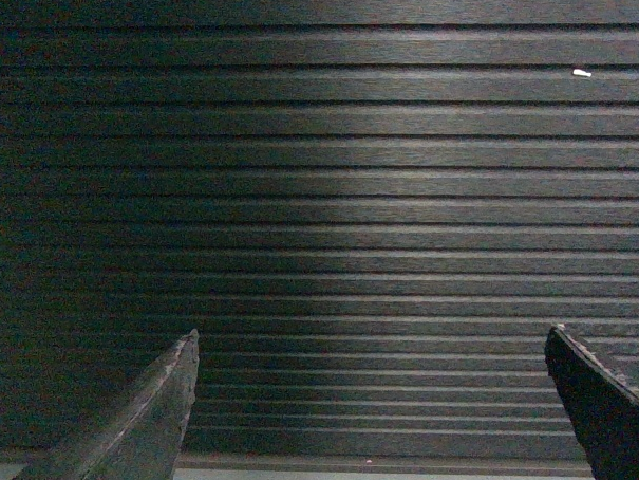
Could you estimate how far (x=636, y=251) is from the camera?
334mm

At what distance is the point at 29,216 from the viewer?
34.3cm

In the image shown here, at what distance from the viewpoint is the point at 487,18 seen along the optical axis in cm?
26.4

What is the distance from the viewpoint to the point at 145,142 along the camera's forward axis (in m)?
0.31

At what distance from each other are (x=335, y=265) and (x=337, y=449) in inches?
8.79

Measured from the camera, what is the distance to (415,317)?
1.235 feet

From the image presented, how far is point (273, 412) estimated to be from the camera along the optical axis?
1.437ft

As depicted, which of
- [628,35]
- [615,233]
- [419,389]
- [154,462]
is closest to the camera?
[154,462]

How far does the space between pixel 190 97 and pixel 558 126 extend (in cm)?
25.5

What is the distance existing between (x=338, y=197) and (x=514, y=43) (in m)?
0.15

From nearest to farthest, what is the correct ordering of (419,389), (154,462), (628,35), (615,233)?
(154,462)
(628,35)
(615,233)
(419,389)

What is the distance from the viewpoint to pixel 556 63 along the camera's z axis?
274 millimetres

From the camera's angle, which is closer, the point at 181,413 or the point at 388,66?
the point at 181,413

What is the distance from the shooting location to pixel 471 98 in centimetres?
28.4

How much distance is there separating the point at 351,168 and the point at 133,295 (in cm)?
22.2

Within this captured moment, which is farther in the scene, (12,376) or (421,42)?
(12,376)

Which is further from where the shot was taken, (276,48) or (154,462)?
(276,48)

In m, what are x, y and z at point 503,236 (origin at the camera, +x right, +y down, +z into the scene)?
(0.145, -0.003, 0.331)

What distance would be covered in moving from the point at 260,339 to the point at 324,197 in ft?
0.52

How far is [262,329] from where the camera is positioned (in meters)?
0.39

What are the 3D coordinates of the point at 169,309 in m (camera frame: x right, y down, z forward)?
(-0.135, 0.062, 0.382)

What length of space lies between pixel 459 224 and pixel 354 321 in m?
0.13

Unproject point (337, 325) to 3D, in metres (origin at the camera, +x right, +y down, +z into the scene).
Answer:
(0.016, 0.077, 0.382)
